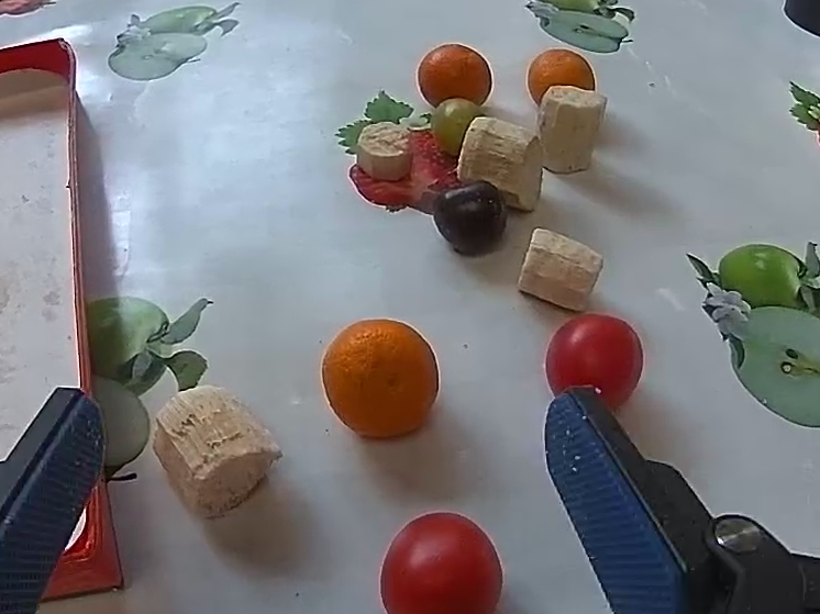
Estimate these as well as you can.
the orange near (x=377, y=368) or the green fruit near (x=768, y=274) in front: The orange.
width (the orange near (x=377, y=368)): 34 mm.
